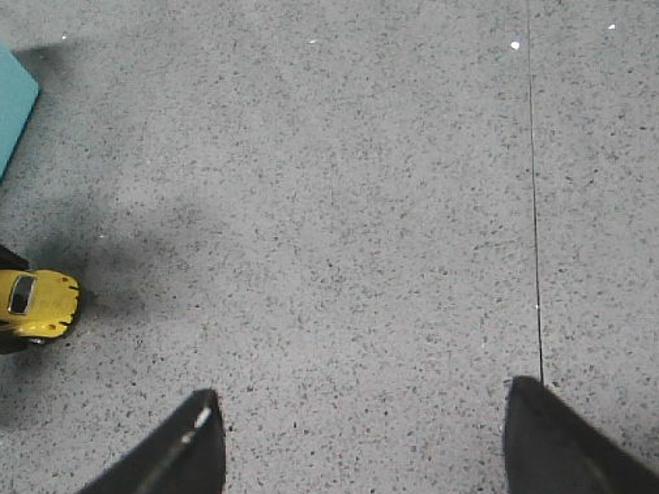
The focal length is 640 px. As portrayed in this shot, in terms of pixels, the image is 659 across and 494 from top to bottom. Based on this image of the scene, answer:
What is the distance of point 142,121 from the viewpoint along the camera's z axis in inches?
19.90

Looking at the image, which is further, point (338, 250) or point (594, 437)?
point (338, 250)

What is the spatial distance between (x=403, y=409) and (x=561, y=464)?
0.814 feet

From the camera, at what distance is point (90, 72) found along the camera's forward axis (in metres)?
0.56

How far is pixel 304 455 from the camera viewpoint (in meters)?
0.33

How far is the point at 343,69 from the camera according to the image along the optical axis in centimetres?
46.0

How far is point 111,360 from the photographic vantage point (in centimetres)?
40.6

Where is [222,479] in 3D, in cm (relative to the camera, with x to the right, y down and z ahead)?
(-1.8, 3.9, 10.9)

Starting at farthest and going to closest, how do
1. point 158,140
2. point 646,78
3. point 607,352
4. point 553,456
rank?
point 158,140 → point 646,78 → point 607,352 → point 553,456

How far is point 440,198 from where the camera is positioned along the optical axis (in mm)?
381

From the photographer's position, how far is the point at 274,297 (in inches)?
15.22

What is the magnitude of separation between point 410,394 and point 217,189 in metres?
0.20

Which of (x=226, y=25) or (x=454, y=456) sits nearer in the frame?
(x=454, y=456)

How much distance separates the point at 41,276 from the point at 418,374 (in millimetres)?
251

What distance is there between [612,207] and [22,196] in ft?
1.39

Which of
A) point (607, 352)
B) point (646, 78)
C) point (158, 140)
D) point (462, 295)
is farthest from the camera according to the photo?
point (158, 140)

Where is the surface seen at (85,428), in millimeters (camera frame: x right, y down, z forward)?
(-144, 107, 388)

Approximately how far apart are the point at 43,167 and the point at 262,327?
0.26 metres

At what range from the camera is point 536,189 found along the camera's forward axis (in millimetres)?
361

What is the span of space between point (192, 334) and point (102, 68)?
0.924 ft

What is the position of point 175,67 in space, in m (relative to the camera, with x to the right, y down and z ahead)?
(-0.123, -0.144, 0.526)

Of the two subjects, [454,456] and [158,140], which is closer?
[454,456]

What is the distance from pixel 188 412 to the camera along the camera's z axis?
0.335 feet
